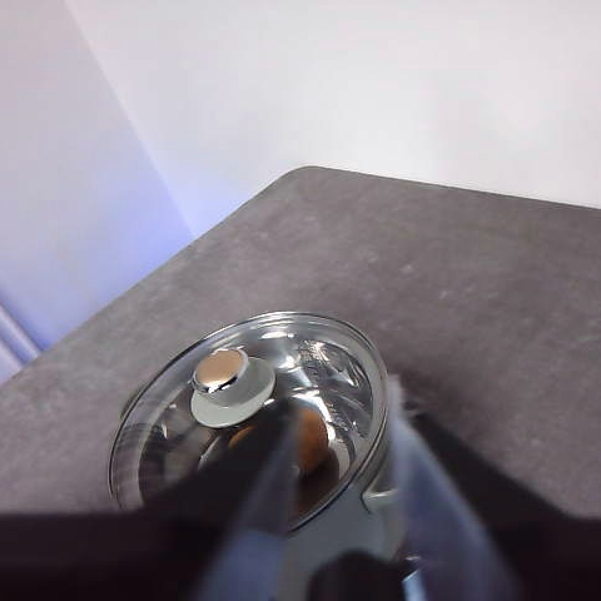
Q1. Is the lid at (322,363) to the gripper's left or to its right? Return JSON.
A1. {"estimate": "left"}

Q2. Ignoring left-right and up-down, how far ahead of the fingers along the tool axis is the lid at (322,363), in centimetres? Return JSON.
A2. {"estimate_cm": 36.5}

